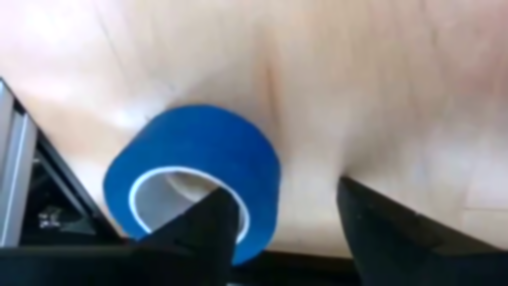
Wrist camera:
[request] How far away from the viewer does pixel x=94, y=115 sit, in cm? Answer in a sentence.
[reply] The depth is 12.4 centimetres.
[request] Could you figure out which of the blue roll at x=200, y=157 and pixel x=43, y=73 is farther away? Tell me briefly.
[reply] Pixel x=43, y=73.
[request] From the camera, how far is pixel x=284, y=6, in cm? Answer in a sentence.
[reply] I'd say 7.7 centimetres.
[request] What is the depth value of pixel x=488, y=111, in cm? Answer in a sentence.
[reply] It's roughly 7.6 centimetres from the lens.
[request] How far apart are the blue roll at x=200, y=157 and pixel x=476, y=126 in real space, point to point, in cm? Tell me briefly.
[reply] Around 8.2 centimetres.
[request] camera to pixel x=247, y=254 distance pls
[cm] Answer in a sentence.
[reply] It's 10.4 centimetres away.
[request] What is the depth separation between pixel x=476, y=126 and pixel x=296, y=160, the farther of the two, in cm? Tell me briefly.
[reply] Around 2.7 centimetres, I think.
